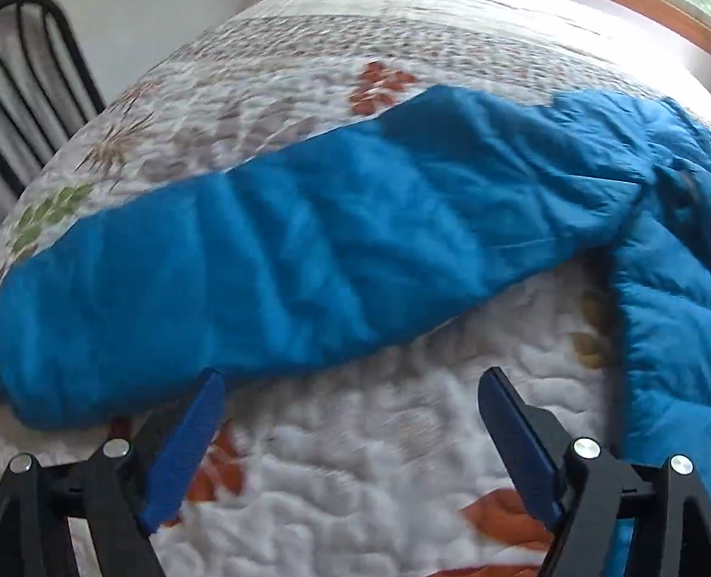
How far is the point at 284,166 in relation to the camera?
22.0 centimetres

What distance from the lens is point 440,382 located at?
16.1cm

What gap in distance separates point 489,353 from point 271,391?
10.2cm

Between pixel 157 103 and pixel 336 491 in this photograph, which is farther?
pixel 157 103

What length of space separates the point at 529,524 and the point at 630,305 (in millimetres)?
119

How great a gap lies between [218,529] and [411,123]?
25.3 cm

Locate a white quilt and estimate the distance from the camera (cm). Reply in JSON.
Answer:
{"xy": [350, 517], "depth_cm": 13.0}

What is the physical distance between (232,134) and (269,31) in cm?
26.6

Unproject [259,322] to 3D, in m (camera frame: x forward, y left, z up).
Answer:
(0.160, 0.042, -0.015)

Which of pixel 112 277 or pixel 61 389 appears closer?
pixel 61 389

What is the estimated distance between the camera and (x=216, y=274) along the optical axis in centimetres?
17.4

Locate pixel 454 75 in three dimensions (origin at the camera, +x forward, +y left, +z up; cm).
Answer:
(31.7, -9.8, 21.0)

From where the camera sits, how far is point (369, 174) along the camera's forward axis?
0.681 feet

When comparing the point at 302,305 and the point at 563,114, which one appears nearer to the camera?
the point at 302,305

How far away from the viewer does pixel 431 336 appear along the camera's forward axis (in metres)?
0.17

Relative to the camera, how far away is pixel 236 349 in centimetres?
15.3

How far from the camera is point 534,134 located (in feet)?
0.66

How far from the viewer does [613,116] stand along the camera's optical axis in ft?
0.80
